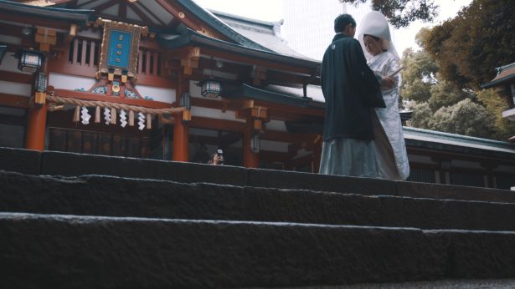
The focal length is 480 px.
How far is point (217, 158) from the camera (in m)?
9.039
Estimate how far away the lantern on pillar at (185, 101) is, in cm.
1066.4
